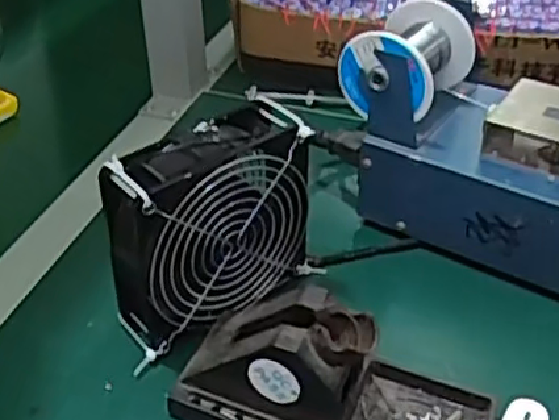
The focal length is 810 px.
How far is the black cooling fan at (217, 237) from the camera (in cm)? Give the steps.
Edge pixels: (110, 261), (309, 179)
Real size ≈ 12.8 cm
Size in pixels = √((309 - 110)² + (261 - 179)²) = 215 px
Depth = focal length × real size / size in pixels = 810 × 12.8 / 215 = 48.2 cm
